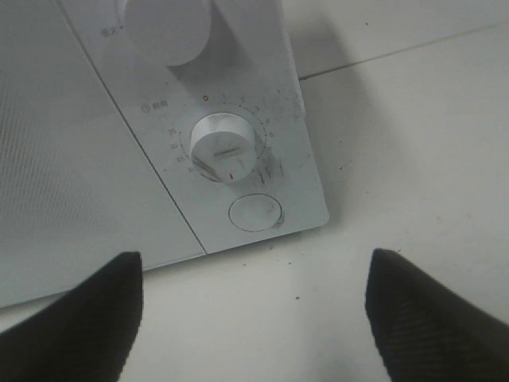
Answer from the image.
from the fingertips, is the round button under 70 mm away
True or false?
false
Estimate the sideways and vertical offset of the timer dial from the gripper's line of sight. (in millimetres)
left by 14 mm, up by 12 mm
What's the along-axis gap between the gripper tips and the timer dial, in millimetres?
~100 mm
